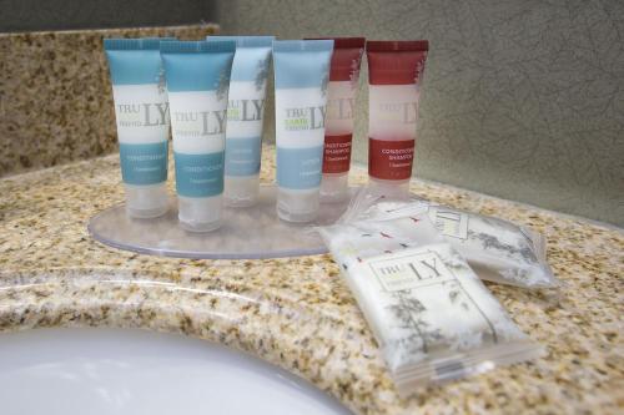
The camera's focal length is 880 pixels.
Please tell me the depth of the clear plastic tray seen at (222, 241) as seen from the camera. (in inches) 18.5 in
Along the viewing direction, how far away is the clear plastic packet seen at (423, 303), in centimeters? 38.6 cm
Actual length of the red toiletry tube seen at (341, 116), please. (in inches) 3.8 in
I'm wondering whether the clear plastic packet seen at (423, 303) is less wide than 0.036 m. no
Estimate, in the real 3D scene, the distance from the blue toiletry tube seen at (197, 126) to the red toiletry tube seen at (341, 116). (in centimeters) 9.7 cm
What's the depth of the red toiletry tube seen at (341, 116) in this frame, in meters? 0.507 m
